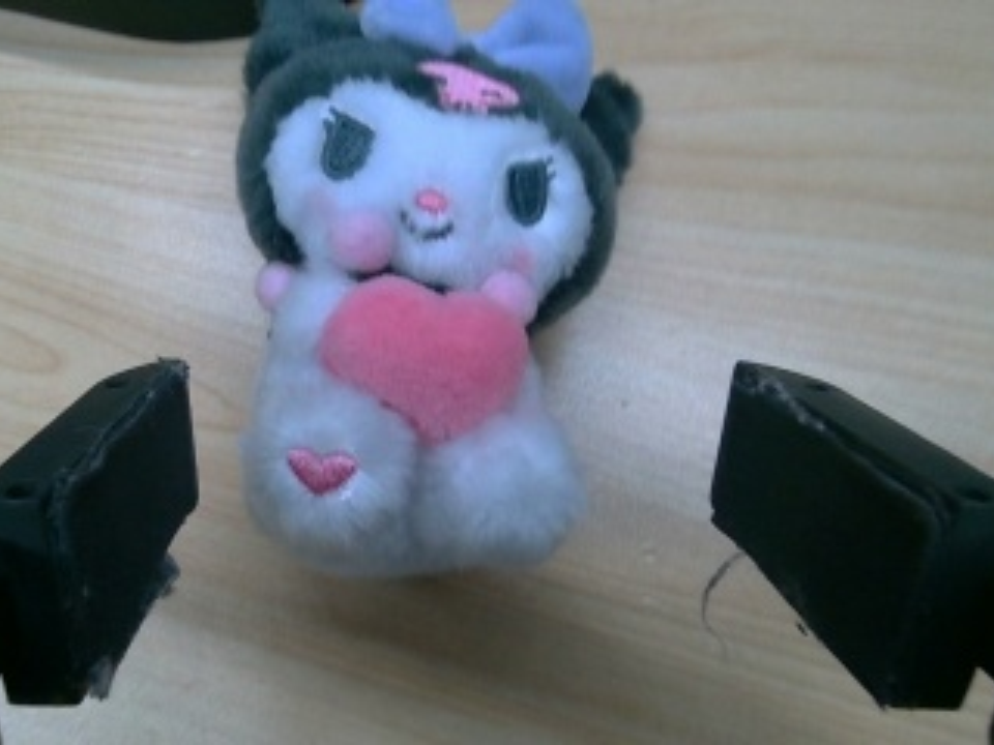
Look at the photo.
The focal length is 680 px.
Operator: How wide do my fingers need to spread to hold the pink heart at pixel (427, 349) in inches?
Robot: 1.1
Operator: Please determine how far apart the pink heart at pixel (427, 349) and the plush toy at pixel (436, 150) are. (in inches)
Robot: 1.4
